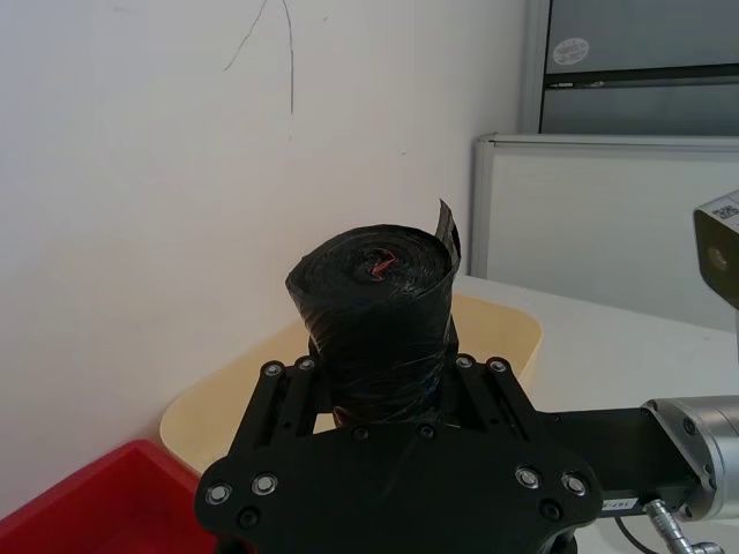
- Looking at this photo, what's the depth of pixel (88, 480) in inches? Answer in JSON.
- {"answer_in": 13.2}
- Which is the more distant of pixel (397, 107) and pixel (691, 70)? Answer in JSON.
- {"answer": "pixel (691, 70)"}
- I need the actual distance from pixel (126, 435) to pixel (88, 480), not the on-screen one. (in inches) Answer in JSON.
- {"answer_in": 1.8}
